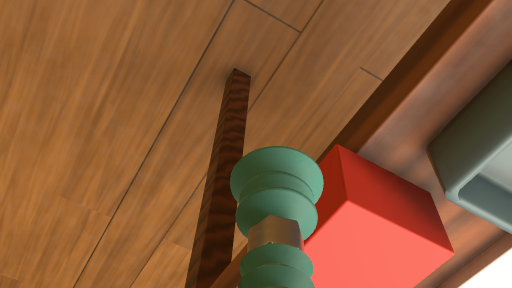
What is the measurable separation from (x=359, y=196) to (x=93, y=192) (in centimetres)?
128.2

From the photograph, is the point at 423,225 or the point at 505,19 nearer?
the point at 505,19

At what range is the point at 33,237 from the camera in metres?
1.596

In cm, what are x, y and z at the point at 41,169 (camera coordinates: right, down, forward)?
(-65.6, 7.8, 142.0)

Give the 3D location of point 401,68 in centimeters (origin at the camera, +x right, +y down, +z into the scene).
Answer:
(11.8, -6.1, 37.6)

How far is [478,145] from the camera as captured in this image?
0.315 m

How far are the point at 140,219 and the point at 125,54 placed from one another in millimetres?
586

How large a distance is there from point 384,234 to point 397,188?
0.171ft

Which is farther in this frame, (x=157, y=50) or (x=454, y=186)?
(x=157, y=50)

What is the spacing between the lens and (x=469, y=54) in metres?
0.328

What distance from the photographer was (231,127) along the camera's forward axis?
3.212 feet

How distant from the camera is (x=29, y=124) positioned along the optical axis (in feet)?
4.349

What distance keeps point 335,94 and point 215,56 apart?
33.1 centimetres

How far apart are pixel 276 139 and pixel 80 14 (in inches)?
23.76

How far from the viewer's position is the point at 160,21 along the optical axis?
3.722 ft

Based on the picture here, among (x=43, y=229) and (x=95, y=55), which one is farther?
(x=43, y=229)

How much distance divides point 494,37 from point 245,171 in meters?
0.273

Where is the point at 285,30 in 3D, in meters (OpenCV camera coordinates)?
(0.072, -0.278, 1.135)

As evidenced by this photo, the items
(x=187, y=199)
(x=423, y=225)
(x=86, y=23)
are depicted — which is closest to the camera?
(x=423, y=225)

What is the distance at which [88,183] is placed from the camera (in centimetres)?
144.5

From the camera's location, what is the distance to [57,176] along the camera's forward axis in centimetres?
143.3

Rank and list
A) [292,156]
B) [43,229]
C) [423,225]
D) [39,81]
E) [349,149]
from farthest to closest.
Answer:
[43,229] → [39,81] → [349,149] → [423,225] → [292,156]

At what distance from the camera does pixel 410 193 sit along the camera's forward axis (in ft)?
1.241
